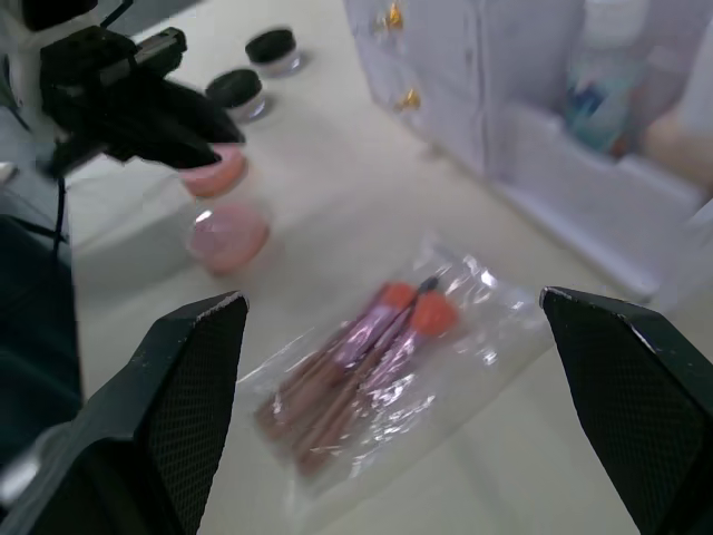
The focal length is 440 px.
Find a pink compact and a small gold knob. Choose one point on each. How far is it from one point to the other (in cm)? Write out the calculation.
Pink compact: pixel (228, 234), depth: about 29.0 cm
Small gold knob: pixel (412, 100), depth: about 28.4 cm
Gap across the image: about 14.8 cm
Depth gap = 29.0 - 28.4 = 0.6 cm
Distance = sqrt(gap across the image^2 + depth gap^2) = sqrt(14.8^2 + 0.6^2) = 14.8 cm
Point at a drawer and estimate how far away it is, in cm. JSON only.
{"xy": [447, 117], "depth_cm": 26.1}
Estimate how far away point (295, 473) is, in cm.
19.1
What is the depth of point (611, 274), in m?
0.21
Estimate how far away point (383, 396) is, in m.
0.20
